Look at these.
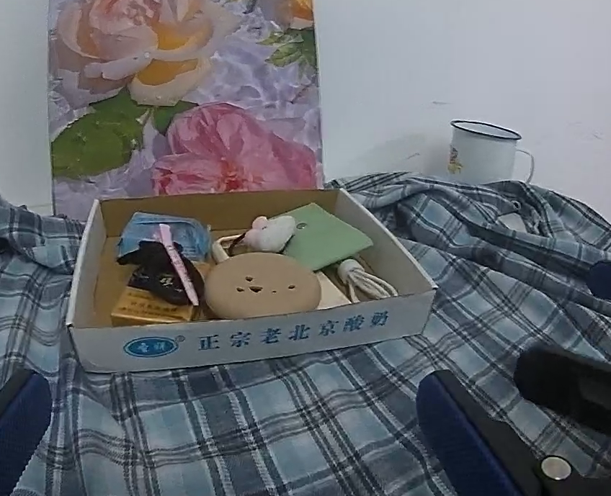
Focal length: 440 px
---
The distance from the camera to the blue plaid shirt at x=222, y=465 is 8.0 in.
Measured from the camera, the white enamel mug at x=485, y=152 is 21.9 in away.
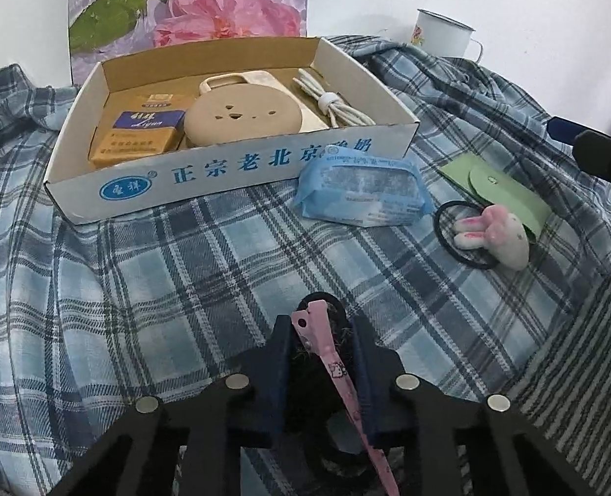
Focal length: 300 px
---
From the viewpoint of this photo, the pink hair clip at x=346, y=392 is 3.9 in away.
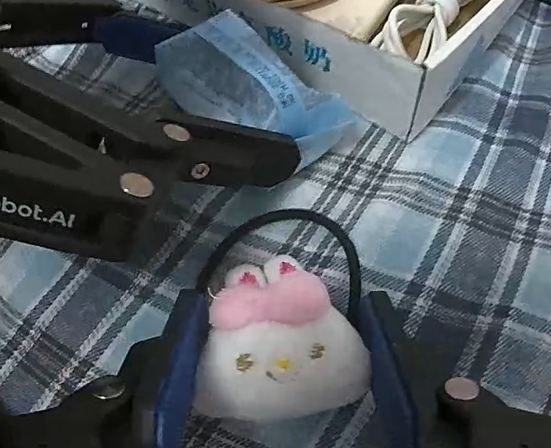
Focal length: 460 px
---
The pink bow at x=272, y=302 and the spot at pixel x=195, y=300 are 0.8 in apart.
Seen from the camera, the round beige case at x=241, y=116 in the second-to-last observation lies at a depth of 7.2 in.
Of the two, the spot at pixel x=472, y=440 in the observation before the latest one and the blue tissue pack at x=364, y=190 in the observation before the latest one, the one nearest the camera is the spot at pixel x=472, y=440 in the observation before the latest one.
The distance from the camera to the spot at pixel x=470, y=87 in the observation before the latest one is 15.4 in.
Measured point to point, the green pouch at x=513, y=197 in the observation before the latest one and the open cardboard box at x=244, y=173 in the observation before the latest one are 8.1 in apart.
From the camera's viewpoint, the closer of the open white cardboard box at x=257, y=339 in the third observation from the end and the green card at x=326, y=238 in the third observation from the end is the open white cardboard box.
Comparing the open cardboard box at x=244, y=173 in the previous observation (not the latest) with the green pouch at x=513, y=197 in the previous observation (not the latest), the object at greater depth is the green pouch.
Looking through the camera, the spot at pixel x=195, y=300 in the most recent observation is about 4.4 in away.
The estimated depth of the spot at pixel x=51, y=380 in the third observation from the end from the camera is 8.9 in.
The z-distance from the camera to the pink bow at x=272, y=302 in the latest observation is 4.3 in.
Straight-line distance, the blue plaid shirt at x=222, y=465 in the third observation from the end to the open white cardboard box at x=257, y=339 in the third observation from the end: 3.3 in.
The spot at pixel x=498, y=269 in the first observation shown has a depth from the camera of 15.5 in.
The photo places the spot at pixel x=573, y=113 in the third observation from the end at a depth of 30.8 in.
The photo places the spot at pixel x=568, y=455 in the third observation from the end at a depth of 8.3 in.
